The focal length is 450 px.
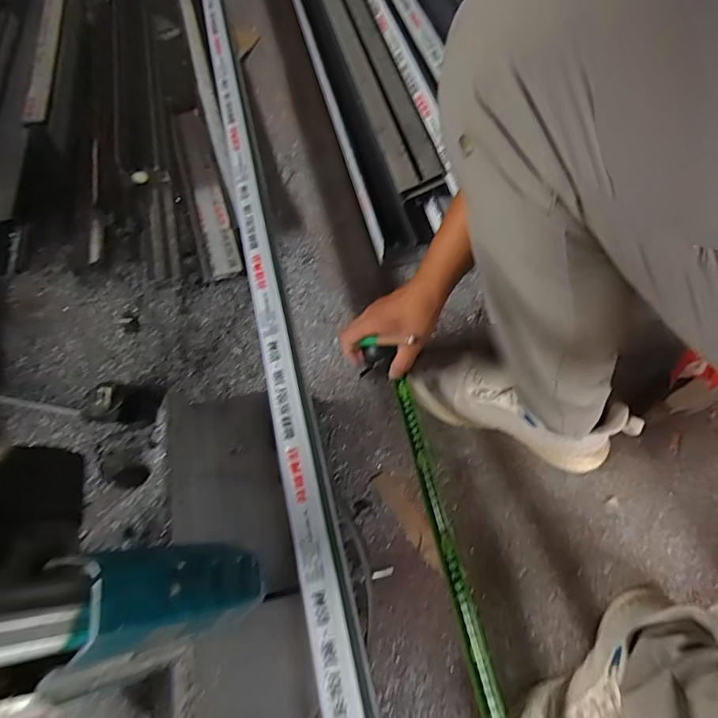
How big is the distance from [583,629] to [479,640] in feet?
0.541

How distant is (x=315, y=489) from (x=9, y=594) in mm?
335

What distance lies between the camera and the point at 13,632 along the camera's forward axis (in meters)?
0.161

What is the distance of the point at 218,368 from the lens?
2.233 ft

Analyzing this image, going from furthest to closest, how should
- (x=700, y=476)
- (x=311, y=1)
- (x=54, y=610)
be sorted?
1. (x=311, y=1)
2. (x=700, y=476)
3. (x=54, y=610)

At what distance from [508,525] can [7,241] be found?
0.871m

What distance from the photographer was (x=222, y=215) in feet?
2.569

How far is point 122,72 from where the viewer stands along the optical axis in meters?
0.816

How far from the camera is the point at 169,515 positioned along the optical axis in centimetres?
44.8

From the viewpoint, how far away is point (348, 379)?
26.38 inches

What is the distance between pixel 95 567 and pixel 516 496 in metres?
0.536

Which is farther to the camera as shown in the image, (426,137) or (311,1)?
(311,1)

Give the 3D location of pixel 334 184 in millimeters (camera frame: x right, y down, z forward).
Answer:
(-50, -348, 891)

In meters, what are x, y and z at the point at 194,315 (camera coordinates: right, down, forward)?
(-0.264, -0.069, 0.718)

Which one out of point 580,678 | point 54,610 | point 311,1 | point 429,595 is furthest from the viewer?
point 311,1

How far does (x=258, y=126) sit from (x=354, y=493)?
74.6 cm

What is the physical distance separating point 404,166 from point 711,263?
550 mm

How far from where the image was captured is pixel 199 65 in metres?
0.900

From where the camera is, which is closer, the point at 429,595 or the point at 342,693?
the point at 342,693

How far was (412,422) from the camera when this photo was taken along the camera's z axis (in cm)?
57.6

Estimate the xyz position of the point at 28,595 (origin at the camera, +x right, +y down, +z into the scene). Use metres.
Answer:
(-0.125, 0.089, 0.168)

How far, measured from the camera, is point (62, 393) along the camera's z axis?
0.670 m

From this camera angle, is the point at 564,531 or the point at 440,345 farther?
the point at 440,345
